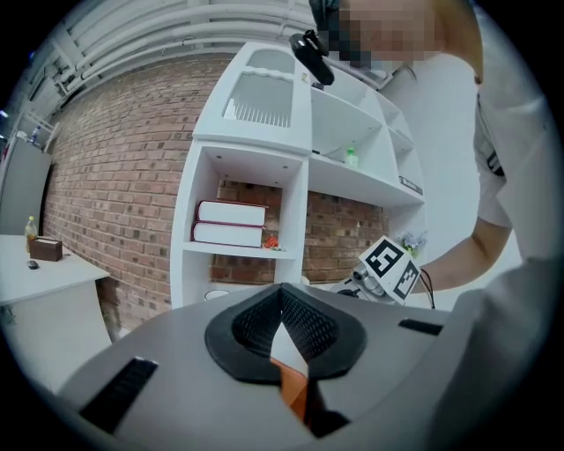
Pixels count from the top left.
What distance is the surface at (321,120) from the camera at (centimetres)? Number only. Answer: 51.0
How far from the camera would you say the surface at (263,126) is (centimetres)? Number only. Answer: 28.8
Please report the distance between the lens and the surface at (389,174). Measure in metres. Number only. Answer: 0.443
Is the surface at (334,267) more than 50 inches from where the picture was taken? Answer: No
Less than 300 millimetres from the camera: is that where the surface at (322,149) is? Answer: No
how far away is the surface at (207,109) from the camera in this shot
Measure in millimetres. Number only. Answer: 262
